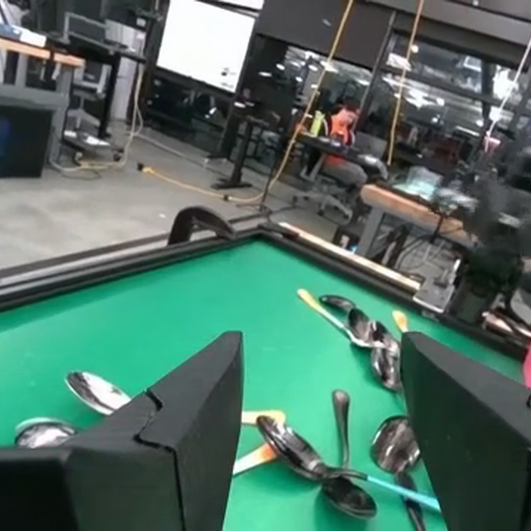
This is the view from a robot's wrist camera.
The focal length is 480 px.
Prompt: How far ahead along the tool axis is the spoons at (319, 465) from the TCP?
Response: About 0.171 m, forward only.

Prompt: In the camera on the hand, the spoons at (319, 465) is how much up or down from the gripper center line?
Response: About 0.188 m down.

